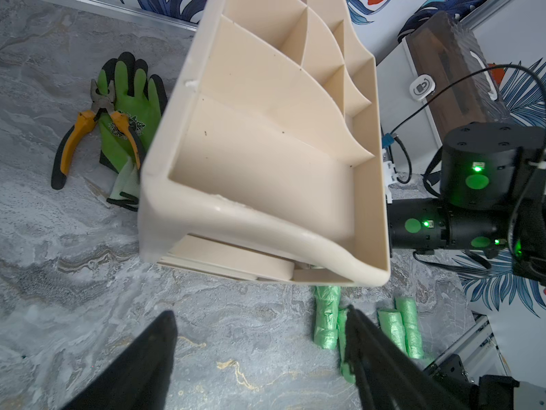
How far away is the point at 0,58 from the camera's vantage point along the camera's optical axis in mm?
276

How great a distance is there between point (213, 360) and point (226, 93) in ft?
1.064

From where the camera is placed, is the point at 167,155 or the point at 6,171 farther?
the point at 6,171

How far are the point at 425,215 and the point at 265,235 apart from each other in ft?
0.769

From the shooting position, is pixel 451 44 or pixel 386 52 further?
pixel 386 52

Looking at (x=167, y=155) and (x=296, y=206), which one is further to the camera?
(x=296, y=206)

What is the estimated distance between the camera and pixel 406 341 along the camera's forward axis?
0.475m

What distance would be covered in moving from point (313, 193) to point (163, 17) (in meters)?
0.482

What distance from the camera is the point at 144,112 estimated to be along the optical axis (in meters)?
0.340

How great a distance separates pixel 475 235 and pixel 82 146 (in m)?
0.482

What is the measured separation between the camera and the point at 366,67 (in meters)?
0.225

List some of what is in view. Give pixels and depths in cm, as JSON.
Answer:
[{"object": "beige organizer", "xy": [260, 160], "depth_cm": 15.8}, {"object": "green work glove", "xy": [128, 106], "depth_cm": 33.1}]

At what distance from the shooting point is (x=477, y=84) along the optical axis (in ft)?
1.683

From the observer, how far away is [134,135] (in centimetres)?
31.4

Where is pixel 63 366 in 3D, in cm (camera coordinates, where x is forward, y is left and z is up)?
(24.6, 22.8, -16.4)

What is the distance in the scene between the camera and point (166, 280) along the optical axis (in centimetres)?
31.4

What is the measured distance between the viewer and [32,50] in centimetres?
29.6

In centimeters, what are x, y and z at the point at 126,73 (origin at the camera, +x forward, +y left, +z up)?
(33.3, 22.5, 18.8)
